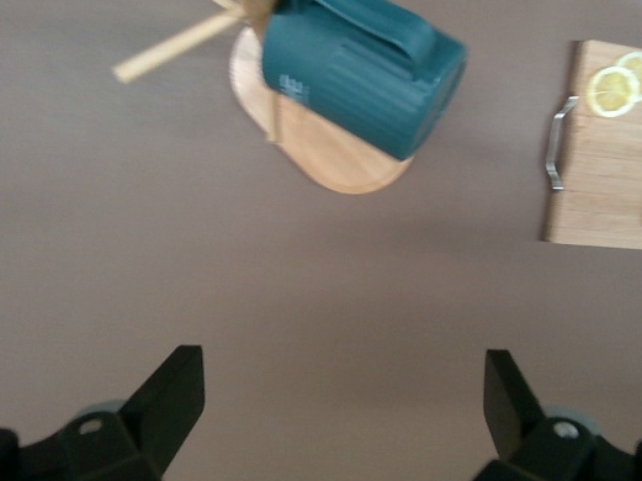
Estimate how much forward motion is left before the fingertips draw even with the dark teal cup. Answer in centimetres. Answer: approx. 9.1 cm
